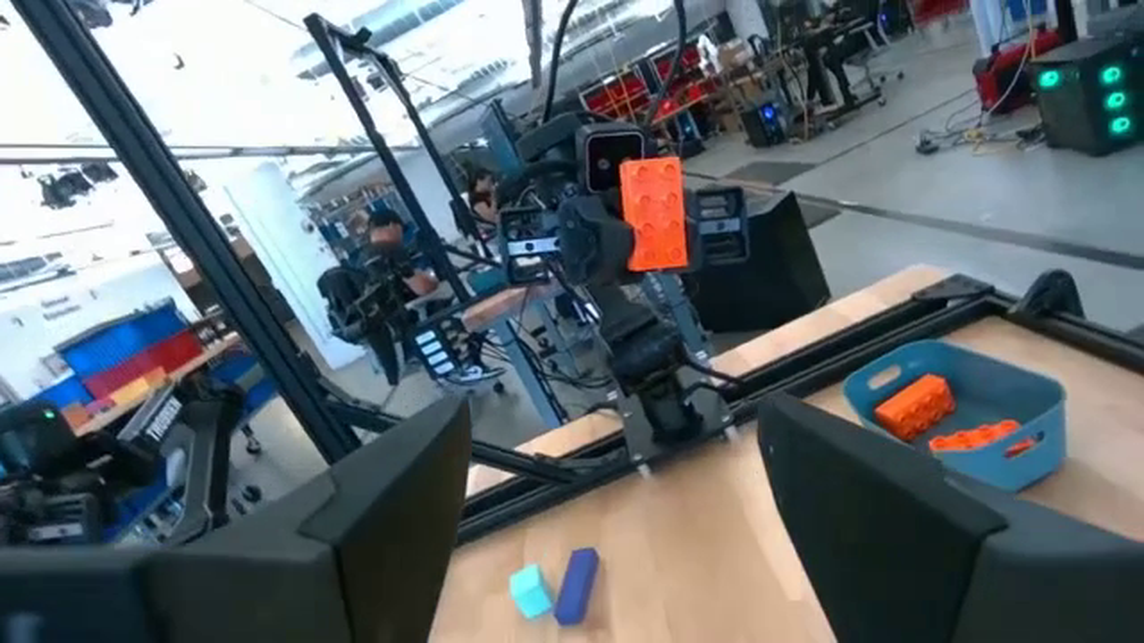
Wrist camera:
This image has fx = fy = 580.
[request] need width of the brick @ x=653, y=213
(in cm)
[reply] ~4.0 centimeters
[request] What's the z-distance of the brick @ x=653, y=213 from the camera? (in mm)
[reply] ~366 millimeters
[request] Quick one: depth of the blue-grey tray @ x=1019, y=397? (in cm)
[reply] ~44.9 centimeters
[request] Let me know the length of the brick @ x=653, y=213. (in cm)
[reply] ~7.0 centimeters
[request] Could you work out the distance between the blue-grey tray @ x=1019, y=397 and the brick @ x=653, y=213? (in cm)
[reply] ~33.8 centimeters
